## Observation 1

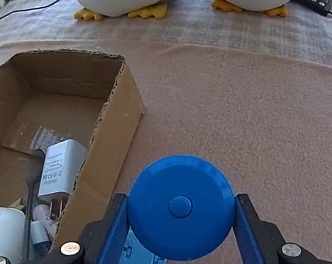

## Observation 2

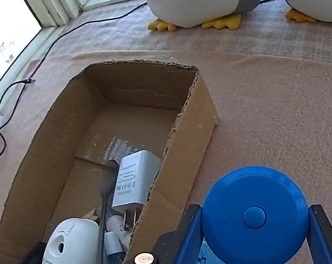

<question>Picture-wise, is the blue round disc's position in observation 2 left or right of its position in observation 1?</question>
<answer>right</answer>
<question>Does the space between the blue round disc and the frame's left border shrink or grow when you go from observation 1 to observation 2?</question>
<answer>grow</answer>
